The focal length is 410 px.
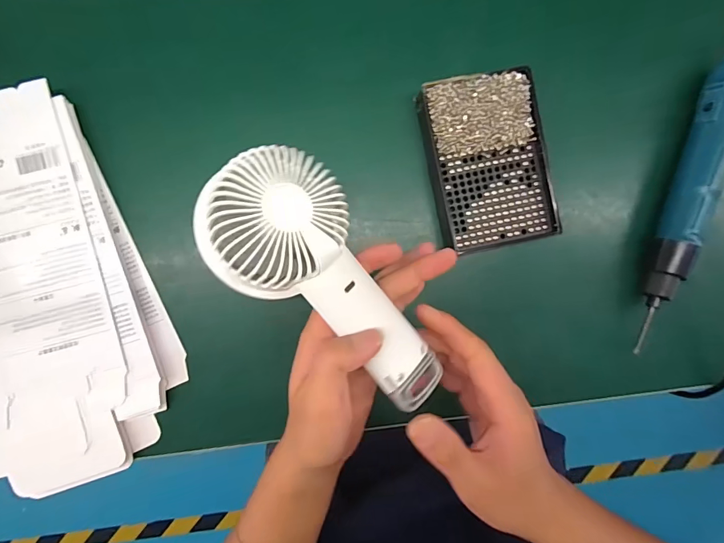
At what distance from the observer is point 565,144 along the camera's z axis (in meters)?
0.410

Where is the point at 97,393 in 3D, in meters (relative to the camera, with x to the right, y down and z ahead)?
(-0.209, 0.097, 0.306)

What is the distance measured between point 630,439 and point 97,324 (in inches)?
77.71

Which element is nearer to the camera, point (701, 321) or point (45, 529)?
point (701, 321)

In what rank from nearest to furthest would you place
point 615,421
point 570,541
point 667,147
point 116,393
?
point 570,541 < point 116,393 < point 667,147 < point 615,421

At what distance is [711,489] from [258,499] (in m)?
1.855

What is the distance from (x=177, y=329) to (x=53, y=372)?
0.313ft

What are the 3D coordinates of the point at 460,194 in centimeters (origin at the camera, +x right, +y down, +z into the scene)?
(7.9, -6.3, 34.0)

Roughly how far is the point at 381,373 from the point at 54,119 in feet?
1.025

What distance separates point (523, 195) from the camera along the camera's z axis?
0.345 meters

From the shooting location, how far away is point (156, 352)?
320mm

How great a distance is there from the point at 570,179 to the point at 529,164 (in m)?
0.089

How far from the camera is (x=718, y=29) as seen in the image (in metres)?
0.368

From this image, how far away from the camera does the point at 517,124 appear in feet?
1.107

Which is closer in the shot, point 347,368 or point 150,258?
point 347,368

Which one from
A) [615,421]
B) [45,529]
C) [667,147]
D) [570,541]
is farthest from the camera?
[615,421]

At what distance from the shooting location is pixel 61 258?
298 millimetres

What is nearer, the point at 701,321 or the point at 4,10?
the point at 4,10

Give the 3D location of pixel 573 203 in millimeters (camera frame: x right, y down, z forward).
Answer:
(200, -65, 403)

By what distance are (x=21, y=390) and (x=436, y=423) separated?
31.3 centimetres

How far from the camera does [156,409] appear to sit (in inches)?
12.64

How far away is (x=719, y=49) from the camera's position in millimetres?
367

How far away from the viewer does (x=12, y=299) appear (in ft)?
0.966
